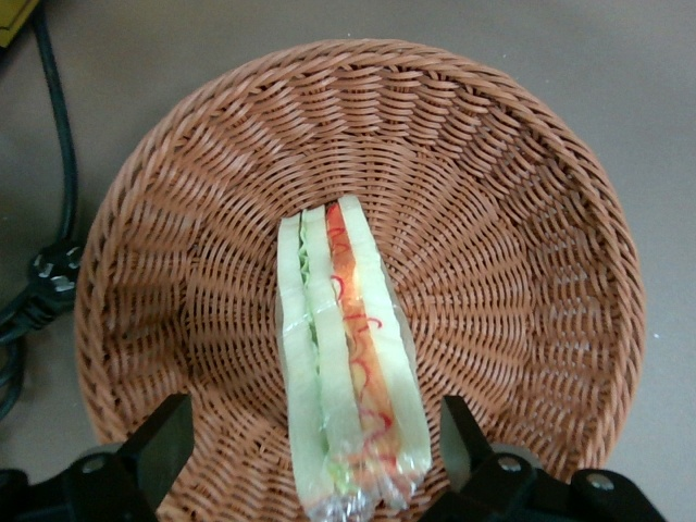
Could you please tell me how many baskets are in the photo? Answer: One basket
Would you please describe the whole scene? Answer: A round, brown woven basket sits on a plain grey surface, with a sandwich in clear wrapping lying inside it. Two black gripper fingers reach in from the bottom of the view, and black cabling runs along the left side.
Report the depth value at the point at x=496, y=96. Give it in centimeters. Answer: Estimated at 21.6 cm.
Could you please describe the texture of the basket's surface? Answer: A woven, wicker-like texture
